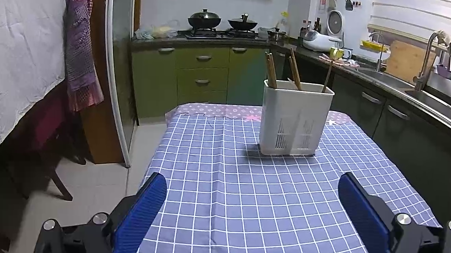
Question: With the gripper opened to 30 cm, will the white utensil holder at <294, 116> fit between the fingers?
Answer: yes

Question: From where this photo was taken, how far away is the blue checked cloth at <248, 231>?
Answer: approx. 28.6 cm

Question: Camera distance of the white utensil holder at <294, 116>?
Answer: approx. 42.6 cm

